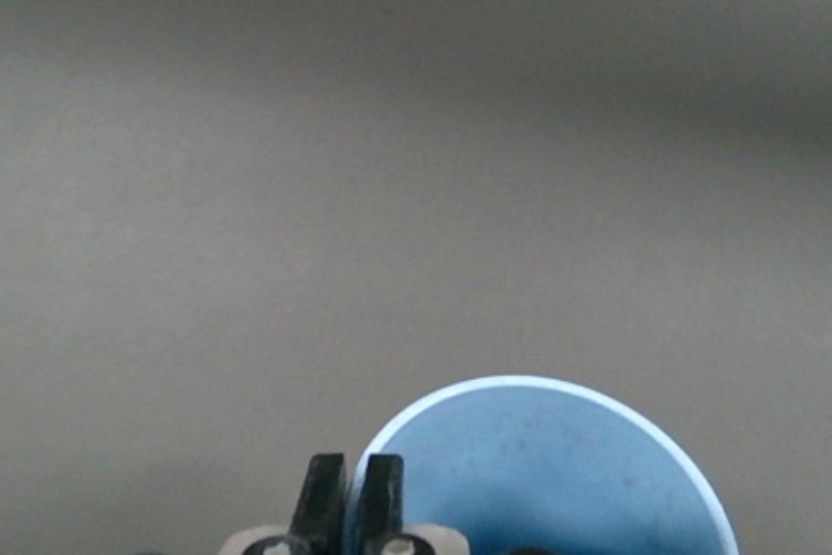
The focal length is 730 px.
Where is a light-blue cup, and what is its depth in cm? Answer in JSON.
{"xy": [517, 461], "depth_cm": 18.1}
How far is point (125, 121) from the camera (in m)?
0.393
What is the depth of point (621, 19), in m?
0.419
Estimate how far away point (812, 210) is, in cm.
40.8
